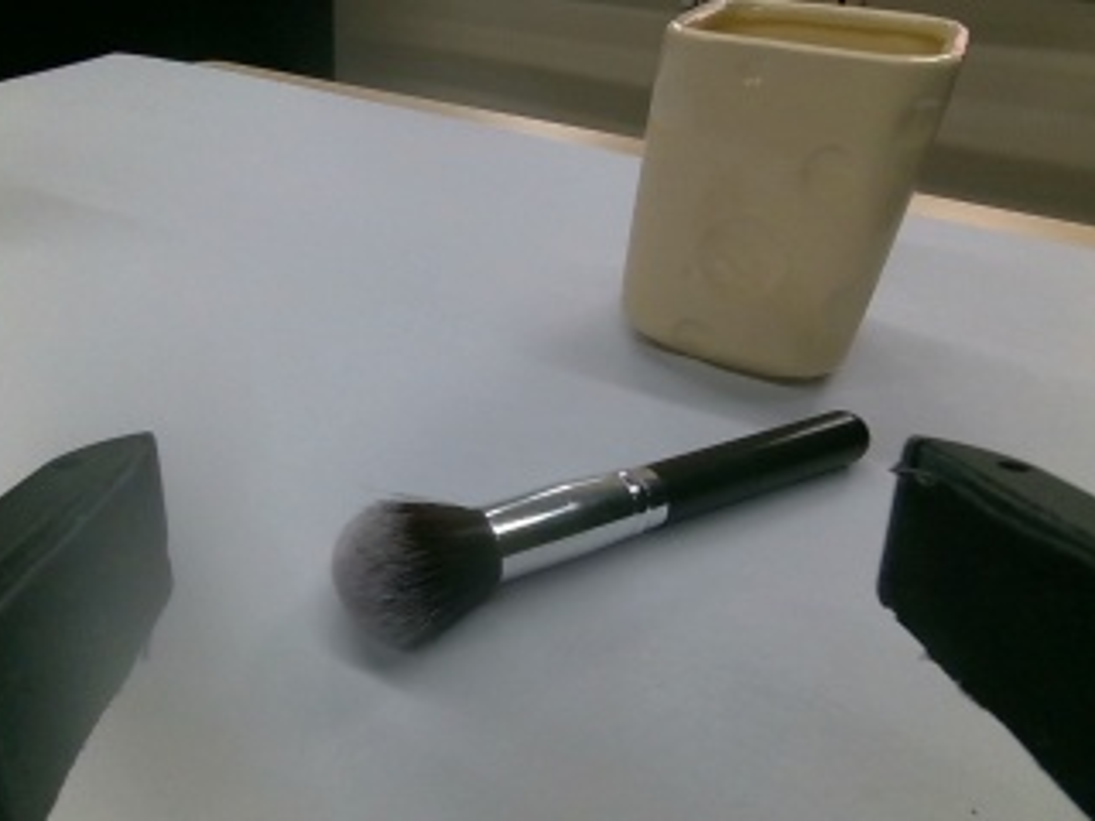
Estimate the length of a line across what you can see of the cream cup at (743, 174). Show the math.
Physical span ≈ 7.8 cm
Endpoints: (646, 155), (904, 207)
Apparent span = √((904 - 646)² + (207 - 155)²) = 263 px
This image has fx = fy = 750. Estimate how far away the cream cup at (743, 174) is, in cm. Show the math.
Depth = focal length · physical span / apparent span = 750 · 7.8 / 263 = 22.2 cm
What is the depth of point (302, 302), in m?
0.306
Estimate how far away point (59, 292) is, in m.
0.310
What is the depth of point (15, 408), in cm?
24.8
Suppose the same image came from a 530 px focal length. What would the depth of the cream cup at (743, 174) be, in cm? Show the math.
Depth = focal length · physical span / apparent span = 530 · 7.8 / 263 = 15.7 cm
